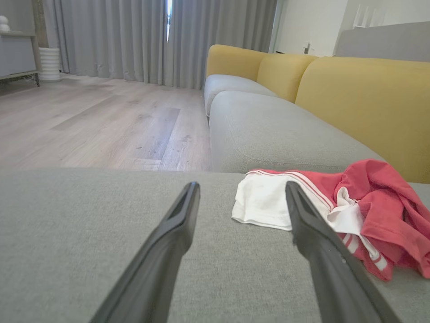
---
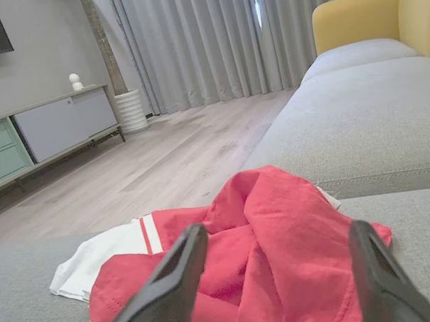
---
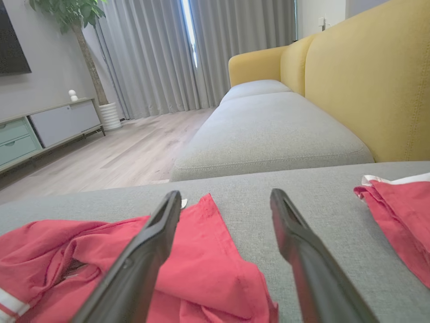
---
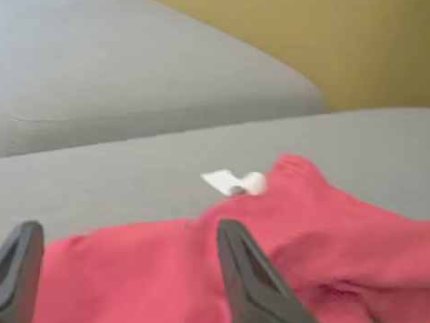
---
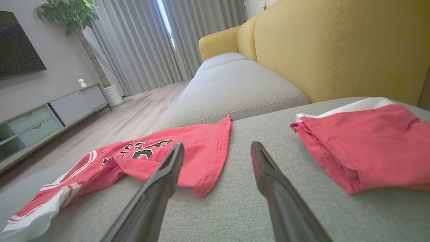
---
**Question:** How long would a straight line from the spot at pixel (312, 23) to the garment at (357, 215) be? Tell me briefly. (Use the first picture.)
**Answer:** Around 93 inches, point to point.

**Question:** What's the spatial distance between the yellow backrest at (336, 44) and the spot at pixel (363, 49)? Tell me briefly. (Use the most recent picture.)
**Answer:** Somewhere around 3 inches.

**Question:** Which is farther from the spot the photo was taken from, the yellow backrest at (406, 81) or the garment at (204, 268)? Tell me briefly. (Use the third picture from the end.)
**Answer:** The yellow backrest is further away.

